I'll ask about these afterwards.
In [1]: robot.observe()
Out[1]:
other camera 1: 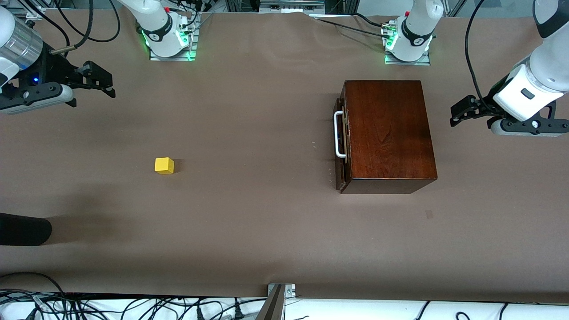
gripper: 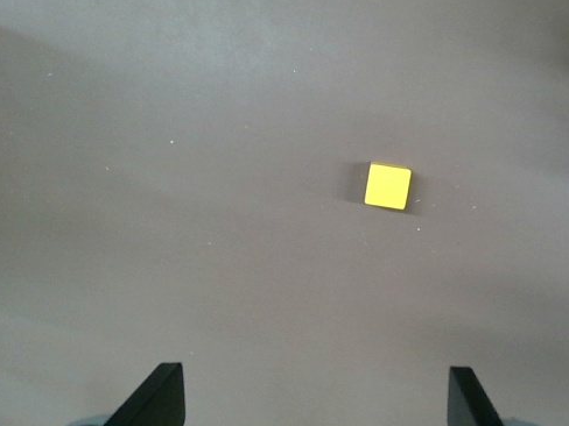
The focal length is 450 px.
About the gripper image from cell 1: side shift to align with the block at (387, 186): 6 cm right
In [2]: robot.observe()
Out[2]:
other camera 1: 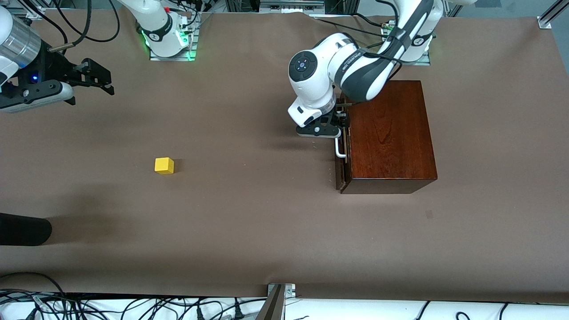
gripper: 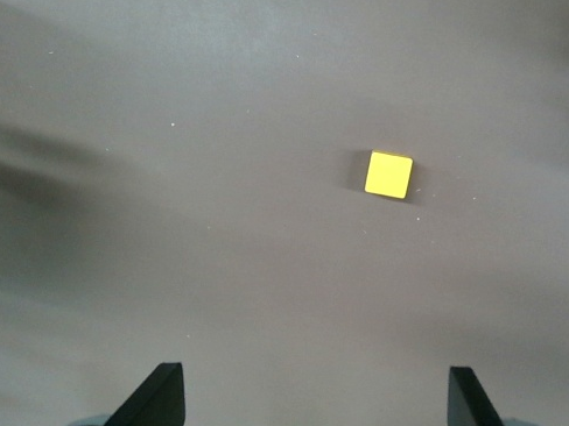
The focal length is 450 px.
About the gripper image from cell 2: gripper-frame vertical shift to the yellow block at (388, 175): 6 cm up
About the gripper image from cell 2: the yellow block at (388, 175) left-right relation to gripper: right
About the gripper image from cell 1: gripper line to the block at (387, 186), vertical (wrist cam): 5 cm up
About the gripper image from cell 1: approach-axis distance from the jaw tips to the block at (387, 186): 41 cm
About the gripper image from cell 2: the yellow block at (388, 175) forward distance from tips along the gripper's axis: 41 cm
